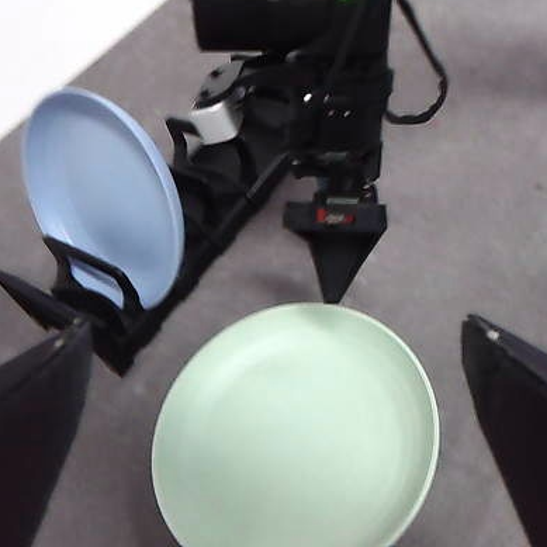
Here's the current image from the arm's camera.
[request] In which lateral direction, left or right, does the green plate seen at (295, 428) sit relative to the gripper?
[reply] Right.
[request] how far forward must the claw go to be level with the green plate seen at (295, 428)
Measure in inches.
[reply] ~10.8 in.
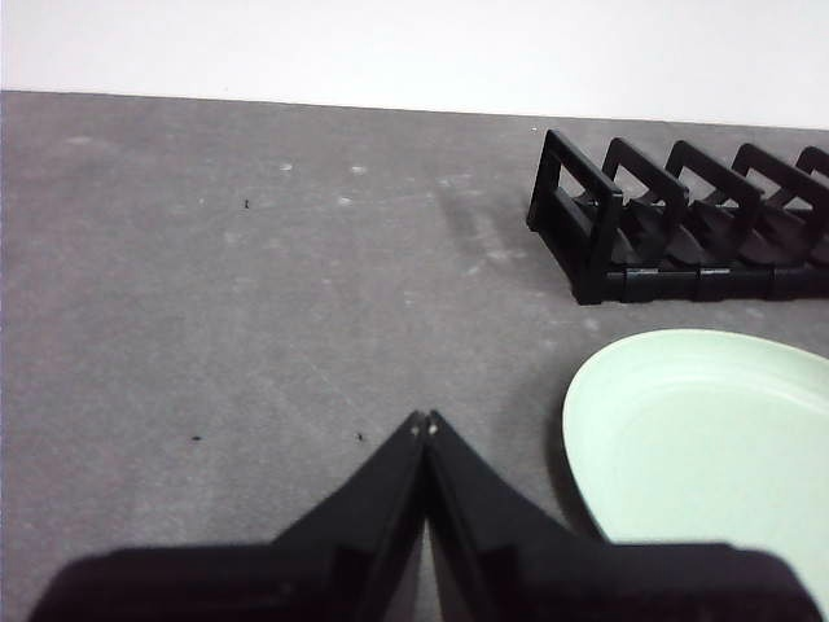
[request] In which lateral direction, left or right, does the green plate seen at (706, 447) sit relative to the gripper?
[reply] Right.
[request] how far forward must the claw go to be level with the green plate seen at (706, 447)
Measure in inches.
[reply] ~5.6 in.
